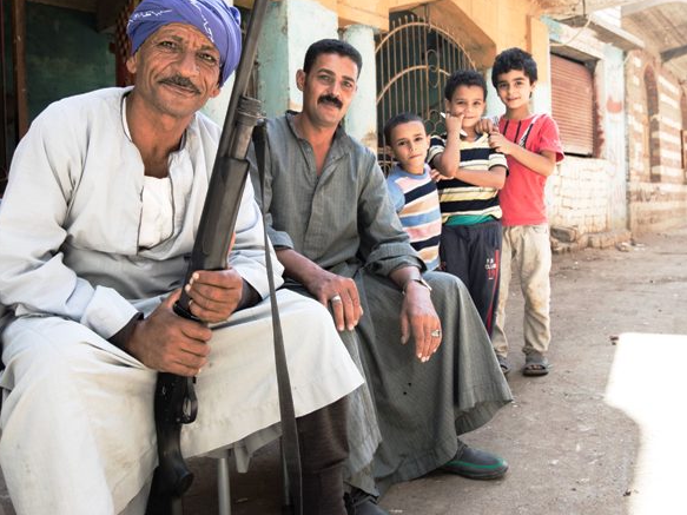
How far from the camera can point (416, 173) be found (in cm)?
336

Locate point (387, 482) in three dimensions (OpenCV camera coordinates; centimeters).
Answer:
(14, 75, 234)

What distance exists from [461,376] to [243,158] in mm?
1260

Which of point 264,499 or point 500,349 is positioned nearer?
point 264,499

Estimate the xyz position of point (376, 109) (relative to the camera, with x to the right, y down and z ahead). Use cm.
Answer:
(28, -128, 585)

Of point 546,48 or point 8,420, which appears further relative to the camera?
point 546,48

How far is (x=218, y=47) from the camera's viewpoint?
183 centimetres

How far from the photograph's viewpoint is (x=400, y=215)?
10.9ft

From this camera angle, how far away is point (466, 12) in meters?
6.79

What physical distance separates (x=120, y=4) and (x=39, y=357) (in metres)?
5.93

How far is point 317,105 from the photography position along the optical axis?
2.45 m

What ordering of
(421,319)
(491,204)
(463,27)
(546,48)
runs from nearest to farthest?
(421,319) < (491,204) < (463,27) < (546,48)

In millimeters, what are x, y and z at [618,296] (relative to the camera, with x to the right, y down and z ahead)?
(2418, 335, 6276)

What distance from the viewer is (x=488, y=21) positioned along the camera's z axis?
721 centimetres

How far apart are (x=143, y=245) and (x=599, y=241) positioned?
9.16 meters

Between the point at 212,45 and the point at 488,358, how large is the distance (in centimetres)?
139

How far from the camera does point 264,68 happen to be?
15.9 feet

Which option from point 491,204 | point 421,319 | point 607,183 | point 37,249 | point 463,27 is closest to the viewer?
point 37,249

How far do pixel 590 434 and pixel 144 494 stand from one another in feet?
6.34

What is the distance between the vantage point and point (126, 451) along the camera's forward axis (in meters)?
1.51

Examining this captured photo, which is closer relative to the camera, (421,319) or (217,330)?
(217,330)

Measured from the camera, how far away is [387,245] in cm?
245

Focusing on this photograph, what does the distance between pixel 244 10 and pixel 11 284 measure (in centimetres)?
405
